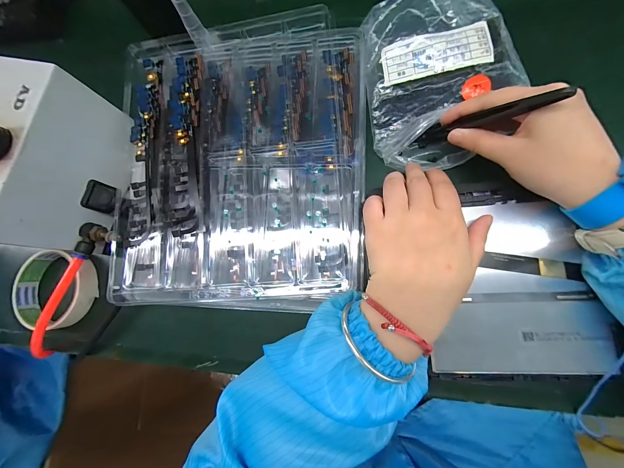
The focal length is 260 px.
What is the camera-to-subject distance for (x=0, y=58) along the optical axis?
0.220 metres

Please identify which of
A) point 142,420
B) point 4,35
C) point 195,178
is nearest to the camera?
point 195,178

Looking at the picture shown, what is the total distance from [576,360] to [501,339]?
0.169 feet

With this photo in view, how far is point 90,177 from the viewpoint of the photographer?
25.9cm

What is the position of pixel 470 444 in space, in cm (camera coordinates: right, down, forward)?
(20.1, 26.7, 33.6)

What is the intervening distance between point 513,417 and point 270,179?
43.5 cm

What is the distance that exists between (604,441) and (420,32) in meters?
1.195

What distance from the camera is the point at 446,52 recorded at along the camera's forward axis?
244mm

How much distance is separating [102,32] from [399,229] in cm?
53.5

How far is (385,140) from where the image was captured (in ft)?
0.860

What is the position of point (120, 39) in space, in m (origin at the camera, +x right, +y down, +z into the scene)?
(-0.308, -0.313, 0.425)

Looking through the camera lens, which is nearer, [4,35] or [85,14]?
[4,35]

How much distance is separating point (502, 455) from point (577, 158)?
14.34 inches

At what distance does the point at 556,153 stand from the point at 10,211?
1.311 feet

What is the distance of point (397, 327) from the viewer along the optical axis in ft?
0.538

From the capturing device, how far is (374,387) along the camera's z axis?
16.7 cm

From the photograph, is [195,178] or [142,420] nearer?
[195,178]

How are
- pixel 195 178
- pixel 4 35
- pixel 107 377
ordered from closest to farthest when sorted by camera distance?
pixel 195 178, pixel 4 35, pixel 107 377

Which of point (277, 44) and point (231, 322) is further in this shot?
point (231, 322)

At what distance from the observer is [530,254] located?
22.1 centimetres

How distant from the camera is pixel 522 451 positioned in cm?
32.9

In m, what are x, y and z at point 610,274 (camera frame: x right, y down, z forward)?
(0.202, 0.028, 0.179)

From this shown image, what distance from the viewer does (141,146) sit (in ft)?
0.855
